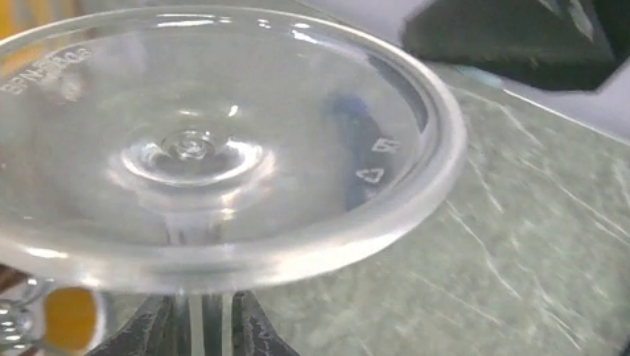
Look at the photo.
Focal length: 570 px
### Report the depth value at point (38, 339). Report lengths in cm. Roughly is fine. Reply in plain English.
The camera is 38 cm from point (38, 339).

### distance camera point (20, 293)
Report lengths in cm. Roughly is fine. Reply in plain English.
That's 41 cm.

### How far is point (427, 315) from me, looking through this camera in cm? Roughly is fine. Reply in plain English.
Roughly 46 cm.

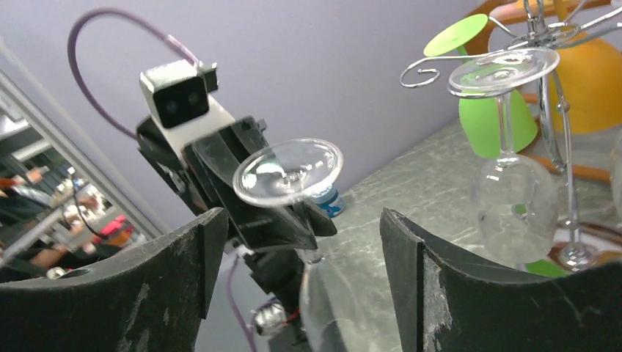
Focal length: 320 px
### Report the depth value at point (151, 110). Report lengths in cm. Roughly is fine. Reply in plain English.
The camera is 25 cm from point (151, 110).

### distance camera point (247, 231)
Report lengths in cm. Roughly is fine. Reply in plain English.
That's 25 cm.

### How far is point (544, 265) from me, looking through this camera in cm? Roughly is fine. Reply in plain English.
Roughly 43 cm.

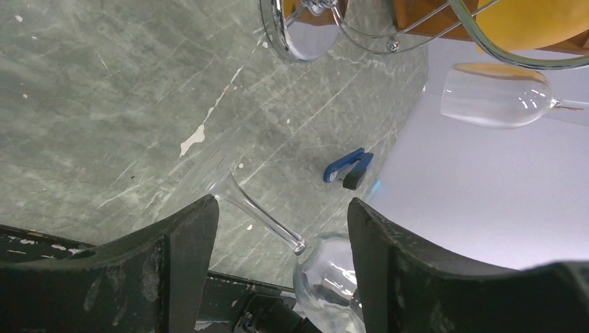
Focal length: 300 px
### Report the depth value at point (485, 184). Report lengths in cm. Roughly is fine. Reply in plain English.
The camera is 77 cm from point (485, 184).

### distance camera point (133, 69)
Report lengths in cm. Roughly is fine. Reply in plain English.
That's 23 cm.

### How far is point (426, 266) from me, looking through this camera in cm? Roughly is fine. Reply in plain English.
Roughly 7 cm.

